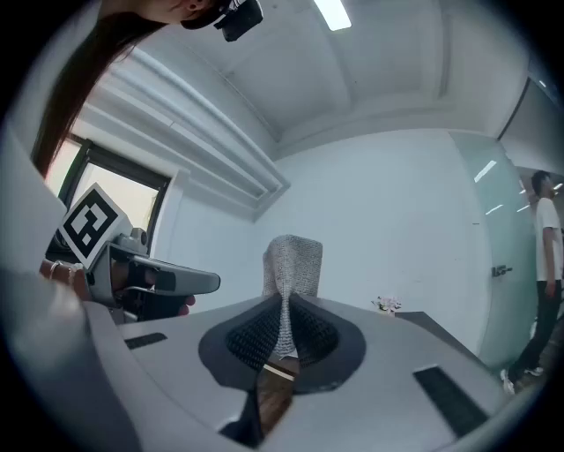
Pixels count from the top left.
How much farther the surface at column 290, row 109 is than the cloth at column 293, row 264 from the camera: 1753 mm.
Of the surface at column 350, row 207 and the surface at column 208, row 118, the one with the larger depth is the surface at column 350, row 207.
Out of the surface at column 310, row 291 and the surface at column 214, row 188, the one further from the camera is the surface at column 214, row 188.
From the camera's viewpoint, the closer of the surface at column 331, row 122 and the surface at column 326, row 294 is the surface at column 326, row 294.
